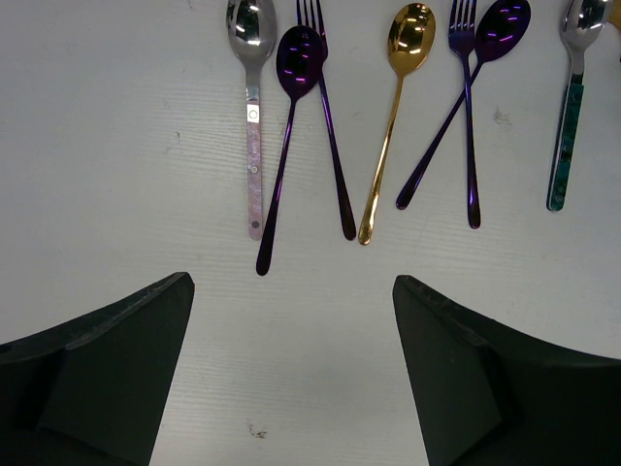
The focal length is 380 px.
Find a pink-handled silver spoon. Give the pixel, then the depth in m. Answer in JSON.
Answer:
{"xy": [253, 127], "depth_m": 0.320}

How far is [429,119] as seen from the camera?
0.336 metres

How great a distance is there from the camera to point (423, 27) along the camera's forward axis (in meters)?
0.311

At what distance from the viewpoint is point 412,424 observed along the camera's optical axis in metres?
0.339

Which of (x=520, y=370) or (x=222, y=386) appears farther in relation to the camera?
(x=222, y=386)

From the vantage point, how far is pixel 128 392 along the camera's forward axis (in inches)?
3.87

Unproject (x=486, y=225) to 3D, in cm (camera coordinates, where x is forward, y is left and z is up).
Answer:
(34.2, -16.3, 1.2)

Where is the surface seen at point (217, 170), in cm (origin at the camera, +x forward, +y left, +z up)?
(32.2, 7.5, 5.8)

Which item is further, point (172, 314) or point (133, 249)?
point (133, 249)

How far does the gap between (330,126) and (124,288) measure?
0.222m

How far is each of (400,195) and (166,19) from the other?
24.9cm

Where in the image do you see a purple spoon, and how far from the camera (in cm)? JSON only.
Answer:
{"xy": [292, 87], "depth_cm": 31.5}

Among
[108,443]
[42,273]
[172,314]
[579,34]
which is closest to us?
[108,443]

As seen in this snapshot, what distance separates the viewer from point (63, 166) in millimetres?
312

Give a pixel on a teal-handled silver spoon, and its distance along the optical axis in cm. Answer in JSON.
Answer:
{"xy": [568, 127], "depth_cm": 33.9}

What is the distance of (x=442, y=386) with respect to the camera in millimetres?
99

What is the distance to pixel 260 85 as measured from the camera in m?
0.324

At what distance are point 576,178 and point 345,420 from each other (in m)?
0.307

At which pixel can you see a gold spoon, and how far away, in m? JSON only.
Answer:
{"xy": [398, 108], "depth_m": 0.333}

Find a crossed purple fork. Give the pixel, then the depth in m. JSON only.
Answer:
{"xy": [468, 127], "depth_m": 0.337}

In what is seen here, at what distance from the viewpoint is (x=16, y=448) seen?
6.5 cm

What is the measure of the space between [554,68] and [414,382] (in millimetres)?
356
